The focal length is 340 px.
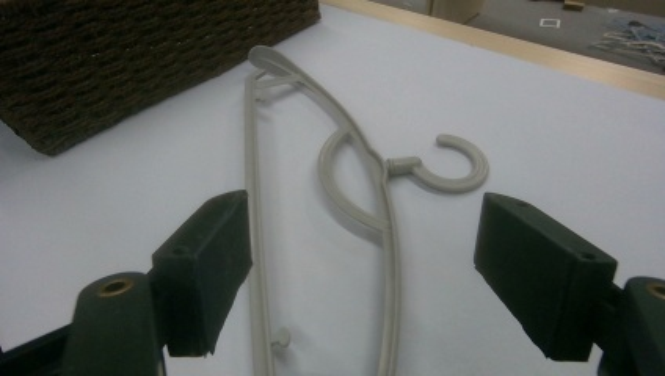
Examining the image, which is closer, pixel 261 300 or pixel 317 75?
pixel 261 300

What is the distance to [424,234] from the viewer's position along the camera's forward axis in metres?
0.229

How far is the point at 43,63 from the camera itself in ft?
0.911

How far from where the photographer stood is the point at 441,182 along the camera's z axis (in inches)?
9.89

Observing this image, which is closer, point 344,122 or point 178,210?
point 178,210

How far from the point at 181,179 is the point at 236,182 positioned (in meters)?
0.048

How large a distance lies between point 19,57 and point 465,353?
1.243ft

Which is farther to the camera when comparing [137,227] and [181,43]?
[181,43]

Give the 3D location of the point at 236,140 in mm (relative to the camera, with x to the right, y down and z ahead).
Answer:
(-87, -45, 312)

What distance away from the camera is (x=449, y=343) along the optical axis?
0.181 m

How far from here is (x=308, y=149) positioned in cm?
29.5

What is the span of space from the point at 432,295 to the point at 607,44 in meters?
1.965

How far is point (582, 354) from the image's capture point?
72mm

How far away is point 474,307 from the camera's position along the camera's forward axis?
0.193m

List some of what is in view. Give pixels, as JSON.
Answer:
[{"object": "beige hanger", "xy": [386, 206]}]

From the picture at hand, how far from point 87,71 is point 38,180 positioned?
105 millimetres

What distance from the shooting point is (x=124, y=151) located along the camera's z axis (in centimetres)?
31.1

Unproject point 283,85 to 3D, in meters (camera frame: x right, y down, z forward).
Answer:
(-0.052, -0.113, 0.369)
